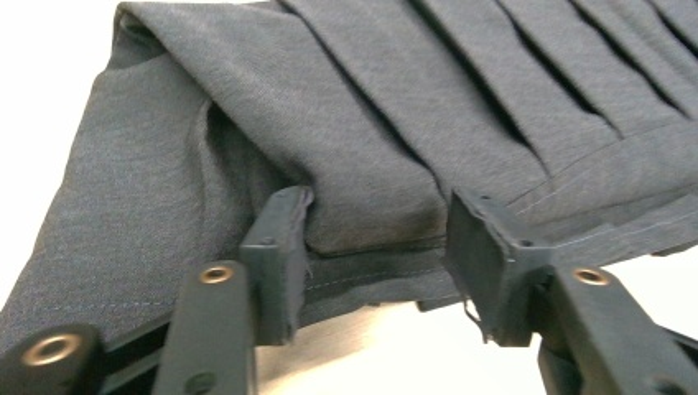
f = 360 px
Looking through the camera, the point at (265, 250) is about 75 mm away.
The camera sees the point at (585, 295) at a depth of 66 mm.
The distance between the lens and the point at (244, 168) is 137 mm.
